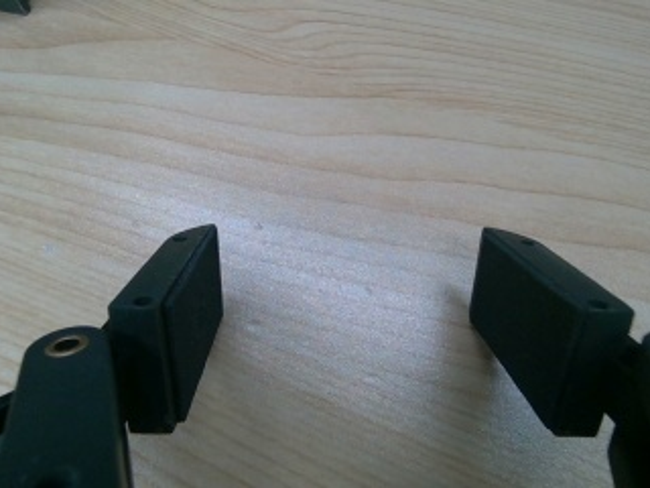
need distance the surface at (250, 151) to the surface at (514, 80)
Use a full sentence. As the crow flies, the surface at (250, 151) to the surface at (514, 80) is 9.5cm.
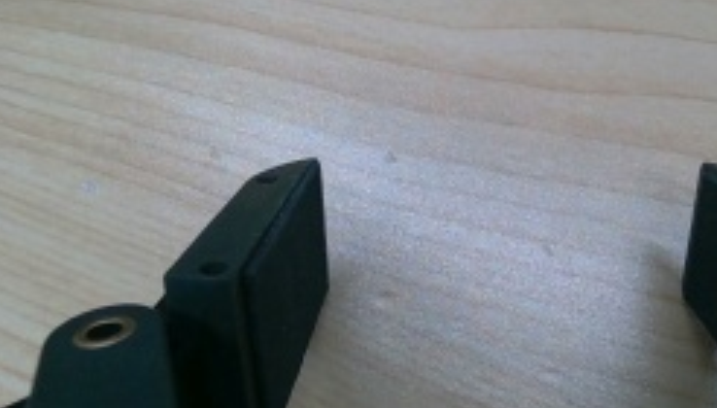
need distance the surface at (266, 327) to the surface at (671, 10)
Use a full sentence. As the crow flies, the surface at (266, 327) to the surface at (671, 10) is 11.5cm.
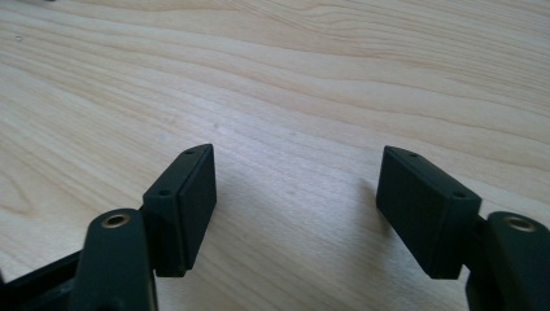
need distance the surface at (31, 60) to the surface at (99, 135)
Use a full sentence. As the crow flies, the surface at (31, 60) to the surface at (99, 135) is 6.2cm.
